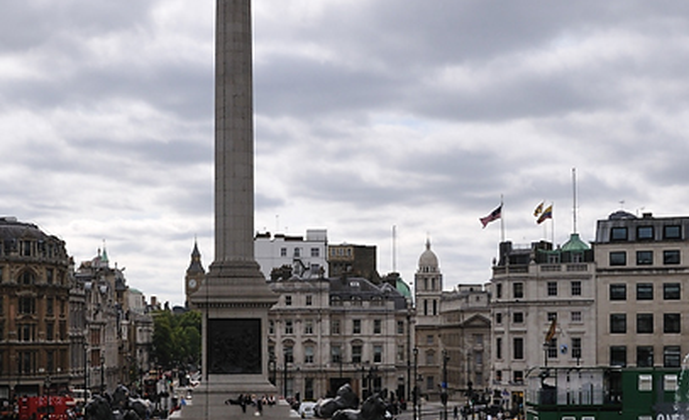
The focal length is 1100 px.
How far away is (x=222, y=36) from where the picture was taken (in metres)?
63.7

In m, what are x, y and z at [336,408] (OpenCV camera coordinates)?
(-0.51, 10.85, 59.61)

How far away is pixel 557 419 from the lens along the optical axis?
53.5m

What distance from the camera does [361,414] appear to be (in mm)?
55391

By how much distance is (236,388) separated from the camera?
59363 millimetres

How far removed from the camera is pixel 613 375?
5554cm

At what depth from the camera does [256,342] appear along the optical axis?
60.6 metres

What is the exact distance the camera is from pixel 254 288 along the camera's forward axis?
200 feet

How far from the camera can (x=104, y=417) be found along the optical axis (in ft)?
173

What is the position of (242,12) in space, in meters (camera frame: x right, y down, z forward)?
(-5.98, -11.45, 64.07)

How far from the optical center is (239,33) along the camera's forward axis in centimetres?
6375

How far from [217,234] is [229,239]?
81cm

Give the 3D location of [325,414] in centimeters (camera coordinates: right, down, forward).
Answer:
(-110, 1159, 6207)
